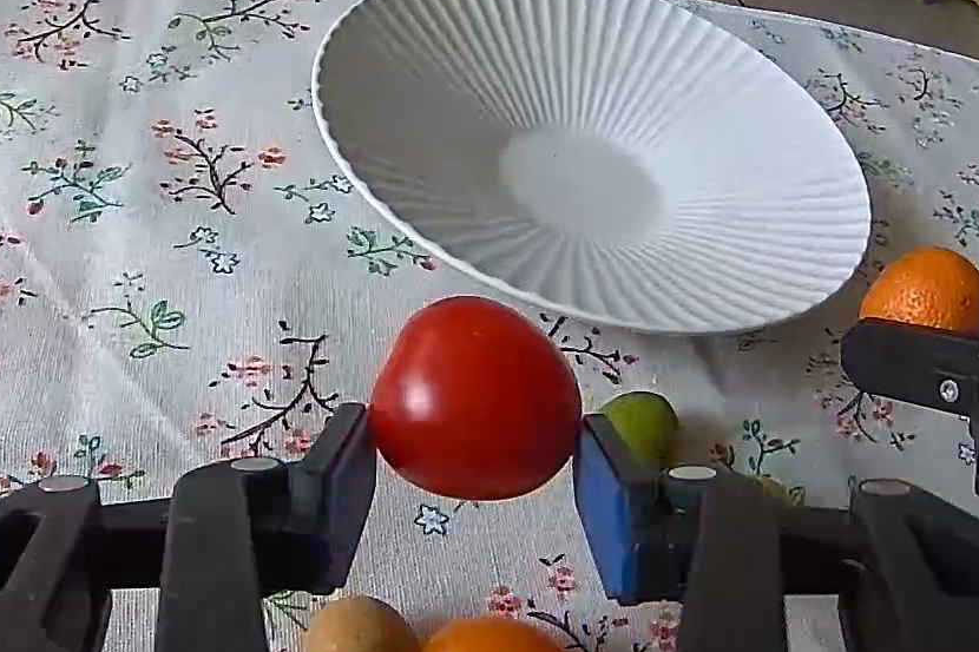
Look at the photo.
<question>Of the red tomato and the brown fruit, which lies nearer to the camera?</question>
<answer>red tomato</answer>
<question>Of the orange and the ribbed white plate, which lies nearer to the camera?</question>
<answer>orange</answer>
<question>How wide is the red tomato where the fingers would close on it (metres)? Just the number.</question>
<answer>0.034</answer>
